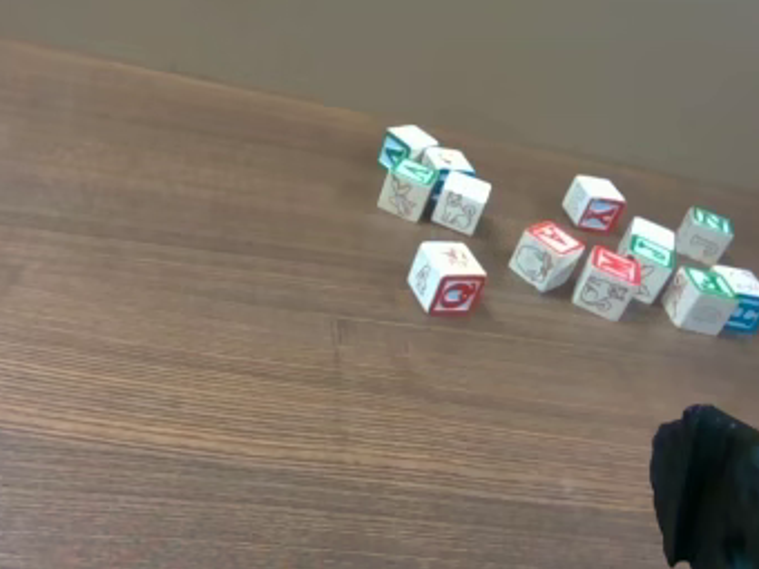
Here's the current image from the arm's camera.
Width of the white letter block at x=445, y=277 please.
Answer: 0.042 m.
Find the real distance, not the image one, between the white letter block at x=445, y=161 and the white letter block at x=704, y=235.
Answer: 0.206 m.
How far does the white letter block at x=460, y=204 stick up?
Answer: 0.030 m.
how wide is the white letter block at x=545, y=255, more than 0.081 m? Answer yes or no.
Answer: No.
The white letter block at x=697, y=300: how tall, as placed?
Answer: 0.030 m.
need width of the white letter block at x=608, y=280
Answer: 0.032 m.
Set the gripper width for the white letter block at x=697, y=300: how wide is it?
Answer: 0.041 m.
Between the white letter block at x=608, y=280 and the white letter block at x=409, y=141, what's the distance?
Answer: 0.173 m.
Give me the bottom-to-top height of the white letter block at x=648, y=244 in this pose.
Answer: 0.030 m.
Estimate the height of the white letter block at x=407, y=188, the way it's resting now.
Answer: 0.031 m.
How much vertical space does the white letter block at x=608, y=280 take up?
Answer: 0.031 m.
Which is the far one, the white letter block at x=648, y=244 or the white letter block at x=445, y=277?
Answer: The white letter block at x=648, y=244.
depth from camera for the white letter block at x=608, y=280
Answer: 0.447 m.
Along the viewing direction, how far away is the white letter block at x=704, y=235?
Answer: 0.543 m.
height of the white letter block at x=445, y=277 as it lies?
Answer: 0.030 m.
